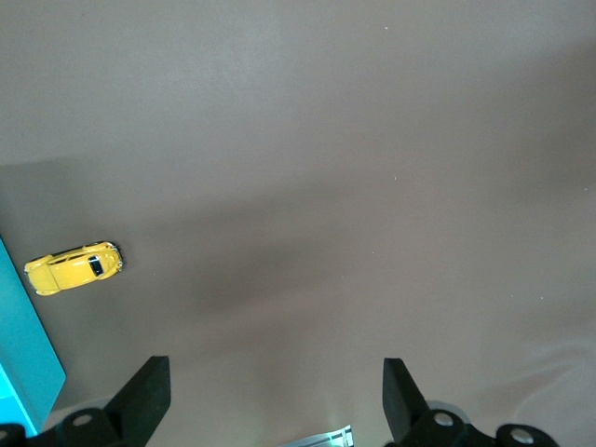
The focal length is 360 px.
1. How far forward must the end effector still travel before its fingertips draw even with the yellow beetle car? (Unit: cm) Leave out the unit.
27.4
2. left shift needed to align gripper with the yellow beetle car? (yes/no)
Yes.
